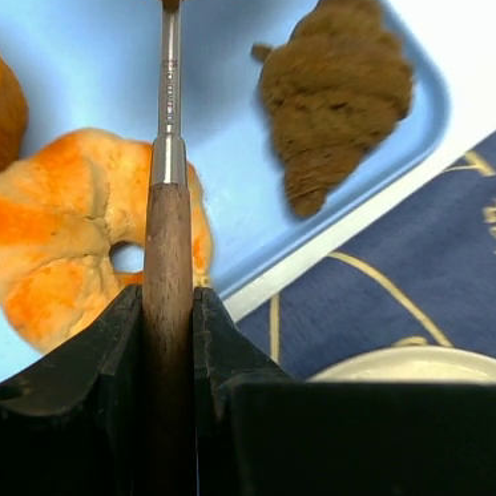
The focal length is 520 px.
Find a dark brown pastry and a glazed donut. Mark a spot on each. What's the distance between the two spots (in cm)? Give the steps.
Dark brown pastry: at (337, 85), depth ≈ 23.2 cm
Glazed donut: at (49, 216), depth ≈ 21.5 cm
Gap across the image ≈ 13.7 cm
Depth gap = 23.2 - 21.5 = 1.7 cm
Distance = √(gap across the image² + depth gap²) = √(13.7² + 1.7²) = 13.8 cm
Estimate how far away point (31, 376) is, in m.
0.083
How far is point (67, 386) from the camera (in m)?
0.079
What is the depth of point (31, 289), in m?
0.217
